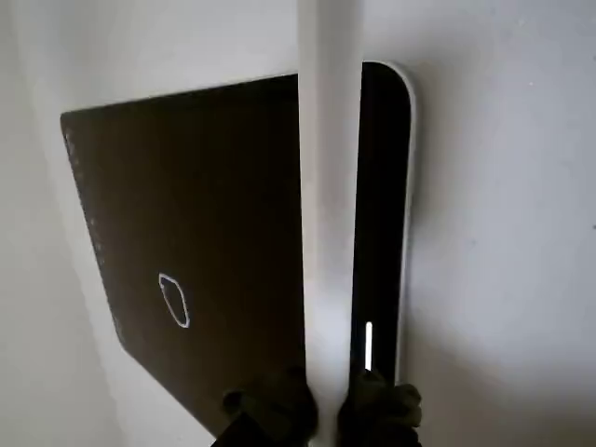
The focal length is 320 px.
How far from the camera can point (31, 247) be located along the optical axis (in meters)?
0.347

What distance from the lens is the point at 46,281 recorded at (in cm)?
36.1
